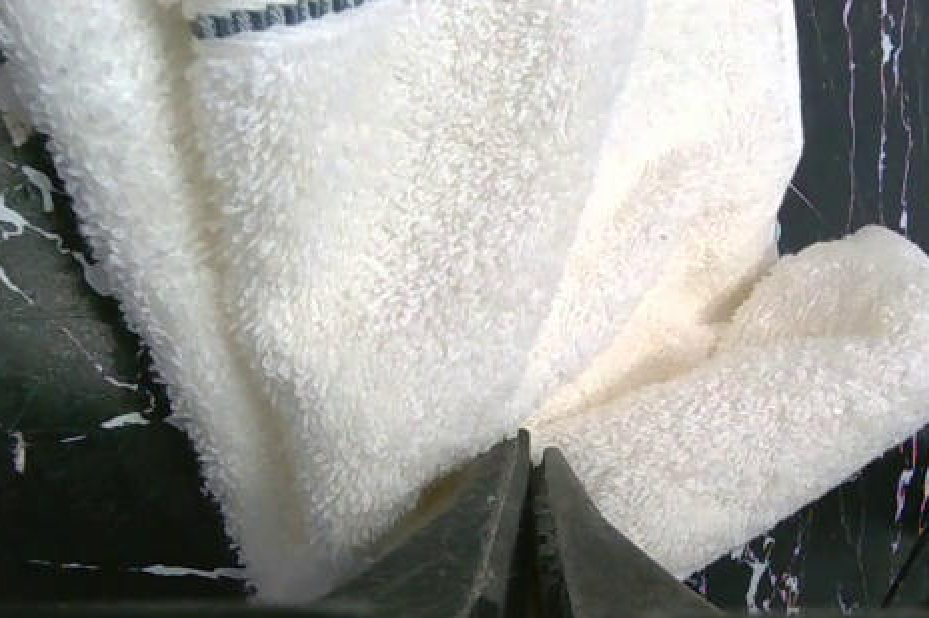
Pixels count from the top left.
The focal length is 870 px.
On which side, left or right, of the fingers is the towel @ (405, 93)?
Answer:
With the gripper as reference, the towel @ (405, 93) sits to the left.
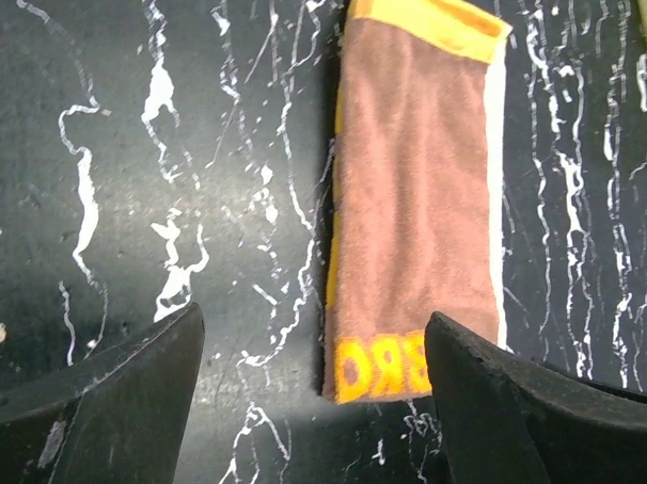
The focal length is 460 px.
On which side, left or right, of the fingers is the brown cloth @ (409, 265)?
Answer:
With the gripper as reference, the brown cloth @ (409, 265) sits to the right.
